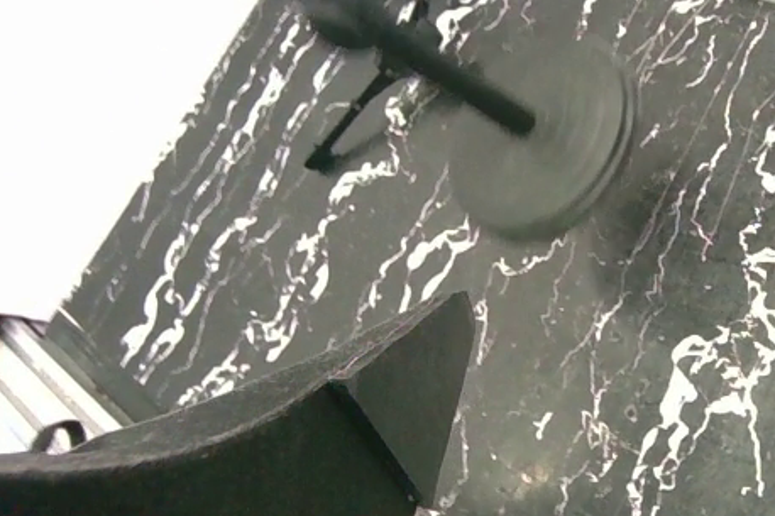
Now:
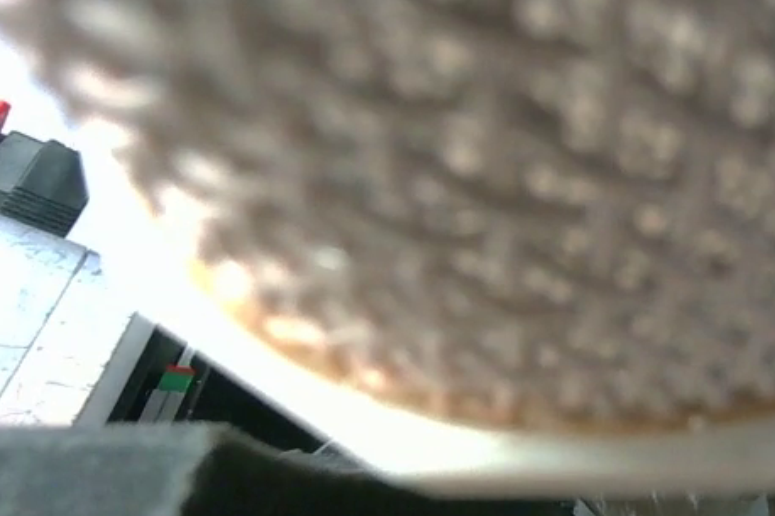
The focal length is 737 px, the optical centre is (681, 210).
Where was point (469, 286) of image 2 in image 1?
out of view
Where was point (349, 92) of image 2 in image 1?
out of view
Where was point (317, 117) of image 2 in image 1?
out of view
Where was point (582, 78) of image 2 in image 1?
out of view
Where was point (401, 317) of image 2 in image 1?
out of view
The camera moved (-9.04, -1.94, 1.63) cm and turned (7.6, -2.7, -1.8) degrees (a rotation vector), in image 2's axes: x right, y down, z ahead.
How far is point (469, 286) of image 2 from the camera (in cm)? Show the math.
Match in image 1: out of view, so can't triangulate
Estimated depth ~ 5.0 cm
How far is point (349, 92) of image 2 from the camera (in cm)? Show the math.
Match in image 1: out of view, so can't triangulate
Estimated depth ~ 4.3 cm
